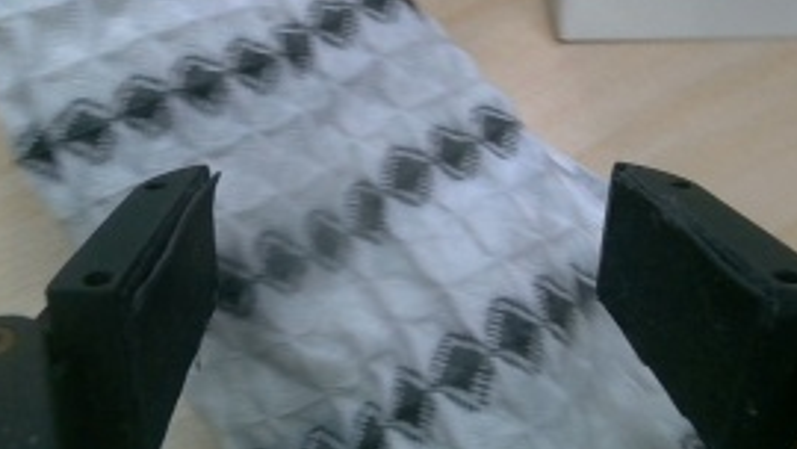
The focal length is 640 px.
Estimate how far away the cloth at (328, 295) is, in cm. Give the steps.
Real size ≈ 9.0 cm
Opposite edges: (189, 396), (544, 141)
Size in the image = √((544 - 189)² + (396 - 141)²) = 437 px
Depth = focal length · real size / size in the image = 640 · 9.0 / 437 = 13.2 cm
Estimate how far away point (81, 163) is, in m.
0.129
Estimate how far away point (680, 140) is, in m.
0.155
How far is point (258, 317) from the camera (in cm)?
11.0
